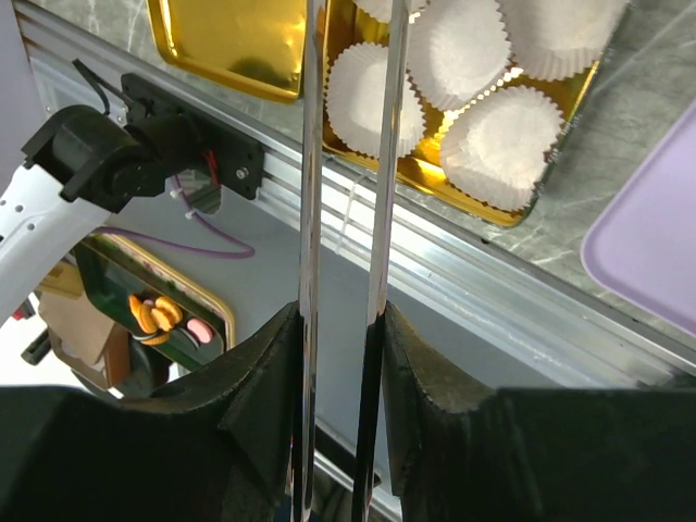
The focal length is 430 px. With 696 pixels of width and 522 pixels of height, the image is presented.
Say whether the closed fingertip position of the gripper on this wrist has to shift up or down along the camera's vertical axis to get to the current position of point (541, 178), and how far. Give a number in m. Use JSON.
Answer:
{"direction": "up", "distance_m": 0.067}

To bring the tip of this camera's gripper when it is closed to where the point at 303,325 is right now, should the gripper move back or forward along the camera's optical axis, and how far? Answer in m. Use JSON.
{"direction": "back", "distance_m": 0.020}

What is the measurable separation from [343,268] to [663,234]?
28.4cm

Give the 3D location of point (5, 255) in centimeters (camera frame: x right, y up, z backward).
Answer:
(-28.6, 0.3, -34.5)

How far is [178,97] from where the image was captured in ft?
1.481

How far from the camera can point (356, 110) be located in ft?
1.083

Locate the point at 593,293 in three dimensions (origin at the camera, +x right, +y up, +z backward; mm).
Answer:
(185, -27, -332)

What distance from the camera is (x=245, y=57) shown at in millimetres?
385

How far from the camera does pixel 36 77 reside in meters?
0.574

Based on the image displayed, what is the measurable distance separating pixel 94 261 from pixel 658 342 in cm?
79.6

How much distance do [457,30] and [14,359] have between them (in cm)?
157.7

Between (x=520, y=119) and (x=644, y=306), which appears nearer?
(x=520, y=119)

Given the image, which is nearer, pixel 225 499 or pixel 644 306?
pixel 225 499

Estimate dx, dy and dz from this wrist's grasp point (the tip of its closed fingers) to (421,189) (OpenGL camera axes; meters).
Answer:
(0.052, 0.068, -0.158)

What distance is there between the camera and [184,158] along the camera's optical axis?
0.437 metres

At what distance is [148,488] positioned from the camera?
1.73 inches

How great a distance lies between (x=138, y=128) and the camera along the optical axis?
40.6cm

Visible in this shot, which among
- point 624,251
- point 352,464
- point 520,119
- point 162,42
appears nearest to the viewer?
point 520,119

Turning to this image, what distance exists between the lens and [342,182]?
40.2 cm

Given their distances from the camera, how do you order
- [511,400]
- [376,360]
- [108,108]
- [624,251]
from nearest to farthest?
[511,400] → [376,360] → [624,251] → [108,108]

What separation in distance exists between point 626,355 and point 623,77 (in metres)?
0.215

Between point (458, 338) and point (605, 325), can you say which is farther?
point (458, 338)

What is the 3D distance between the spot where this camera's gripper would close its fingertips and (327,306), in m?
0.359

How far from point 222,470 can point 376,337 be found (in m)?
0.068

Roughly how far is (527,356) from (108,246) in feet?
2.106

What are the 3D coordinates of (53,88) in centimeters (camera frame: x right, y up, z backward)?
(-40.6, 22.8, -56.7)

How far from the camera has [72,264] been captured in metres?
0.745
